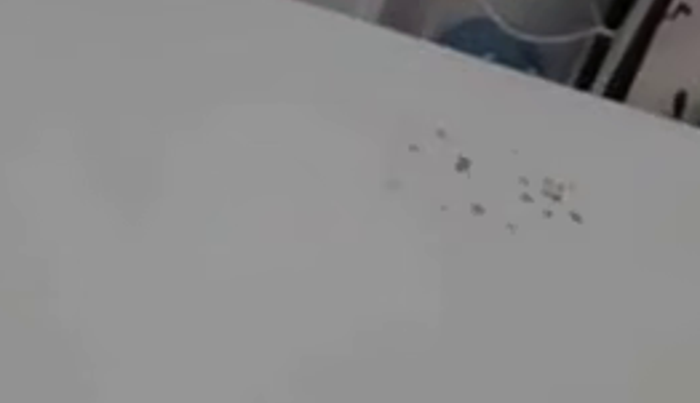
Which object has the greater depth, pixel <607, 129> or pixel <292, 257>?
pixel <607, 129>
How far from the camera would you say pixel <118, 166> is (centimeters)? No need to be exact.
43
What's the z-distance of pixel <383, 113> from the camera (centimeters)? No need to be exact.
55
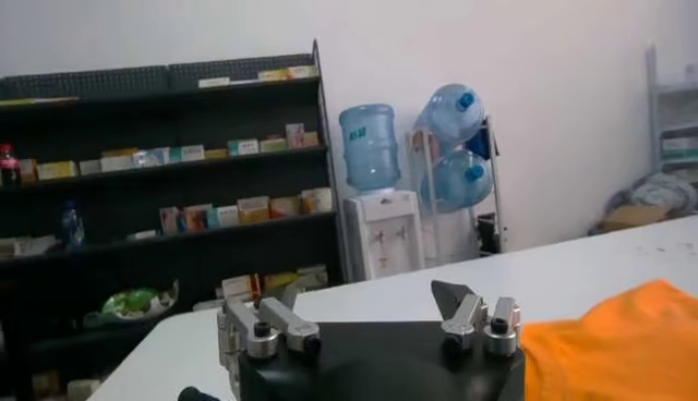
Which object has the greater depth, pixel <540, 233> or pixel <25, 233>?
pixel <540, 233>
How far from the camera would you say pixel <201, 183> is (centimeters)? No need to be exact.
181
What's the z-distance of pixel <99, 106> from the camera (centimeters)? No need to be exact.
146
